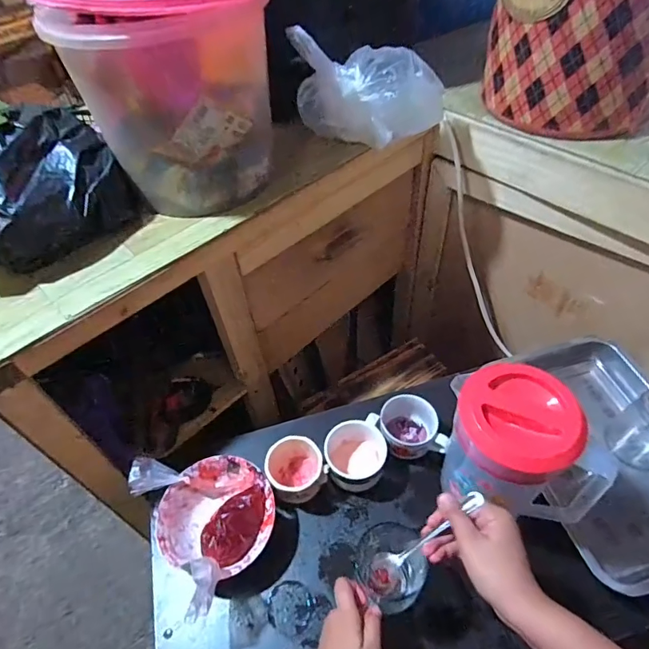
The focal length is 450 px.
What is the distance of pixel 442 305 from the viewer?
3.452 feet

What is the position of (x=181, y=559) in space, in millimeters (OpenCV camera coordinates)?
(-180, 296, 570)

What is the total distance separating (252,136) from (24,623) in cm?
146.5

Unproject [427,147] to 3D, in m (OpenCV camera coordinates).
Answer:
(0.192, -0.330, 0.845)

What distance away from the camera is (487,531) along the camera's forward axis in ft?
1.398

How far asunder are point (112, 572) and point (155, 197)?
1190 millimetres

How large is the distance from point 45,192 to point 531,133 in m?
0.693

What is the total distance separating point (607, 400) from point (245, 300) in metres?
0.605

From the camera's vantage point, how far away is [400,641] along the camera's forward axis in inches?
21.12

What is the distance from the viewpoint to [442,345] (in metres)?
1.107

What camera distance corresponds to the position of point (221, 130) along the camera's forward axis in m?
0.548

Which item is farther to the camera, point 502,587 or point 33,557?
point 33,557

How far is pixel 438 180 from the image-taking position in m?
0.889

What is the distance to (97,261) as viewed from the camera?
58.3cm

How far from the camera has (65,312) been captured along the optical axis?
0.521 metres

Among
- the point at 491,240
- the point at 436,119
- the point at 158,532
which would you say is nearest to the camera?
the point at 158,532

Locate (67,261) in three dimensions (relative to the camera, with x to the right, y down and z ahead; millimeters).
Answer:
(-320, -78, 565)

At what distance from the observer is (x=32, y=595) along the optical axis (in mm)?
1294

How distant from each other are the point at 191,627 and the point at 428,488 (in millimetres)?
358

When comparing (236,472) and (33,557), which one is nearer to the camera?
(236,472)

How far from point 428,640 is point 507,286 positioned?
0.639m

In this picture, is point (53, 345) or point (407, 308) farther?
point (407, 308)

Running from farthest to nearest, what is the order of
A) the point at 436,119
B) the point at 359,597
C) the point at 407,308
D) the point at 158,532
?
the point at 407,308 > the point at 436,119 > the point at 158,532 > the point at 359,597
